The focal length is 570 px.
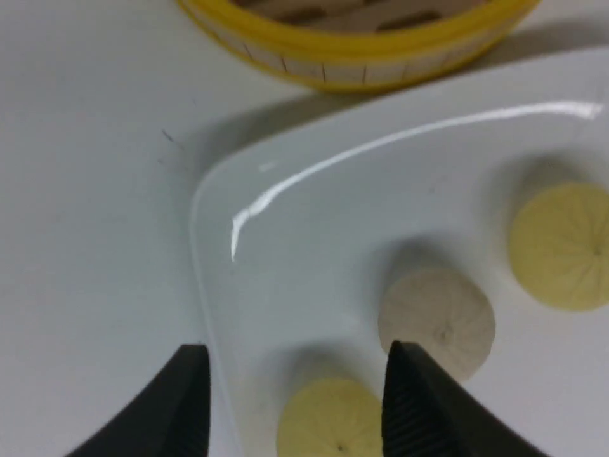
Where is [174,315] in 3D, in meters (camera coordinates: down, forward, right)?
(0.047, 0.305, -0.070)

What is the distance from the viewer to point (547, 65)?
10.69 inches

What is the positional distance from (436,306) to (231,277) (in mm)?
104

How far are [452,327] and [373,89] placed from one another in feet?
0.387

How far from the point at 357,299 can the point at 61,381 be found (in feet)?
0.556

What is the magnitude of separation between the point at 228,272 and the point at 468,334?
0.121 m

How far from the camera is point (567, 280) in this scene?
25.4 centimetres

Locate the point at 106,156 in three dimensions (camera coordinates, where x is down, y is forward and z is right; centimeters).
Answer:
(-3.9, 30.4, -10.7)

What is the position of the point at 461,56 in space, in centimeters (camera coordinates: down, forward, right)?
(-7.6, 25.9, 6.9)

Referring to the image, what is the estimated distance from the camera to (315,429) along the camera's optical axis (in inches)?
9.96

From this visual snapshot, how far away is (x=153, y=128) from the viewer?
0.990 feet

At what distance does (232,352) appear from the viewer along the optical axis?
0.299 metres

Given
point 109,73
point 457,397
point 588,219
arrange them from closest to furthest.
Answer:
1. point 457,397
2. point 588,219
3. point 109,73

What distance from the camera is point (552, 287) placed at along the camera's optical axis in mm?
257

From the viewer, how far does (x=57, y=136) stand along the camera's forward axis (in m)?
0.305

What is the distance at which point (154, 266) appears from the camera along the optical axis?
0.305 m

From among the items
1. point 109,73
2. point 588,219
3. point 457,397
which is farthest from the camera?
point 109,73

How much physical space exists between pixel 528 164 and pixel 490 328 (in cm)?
8.3

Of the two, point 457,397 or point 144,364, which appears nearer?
point 457,397

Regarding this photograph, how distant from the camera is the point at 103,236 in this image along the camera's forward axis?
306 millimetres

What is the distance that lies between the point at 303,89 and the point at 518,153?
11.0cm

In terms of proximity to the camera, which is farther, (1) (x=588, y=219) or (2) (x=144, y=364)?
(2) (x=144, y=364)
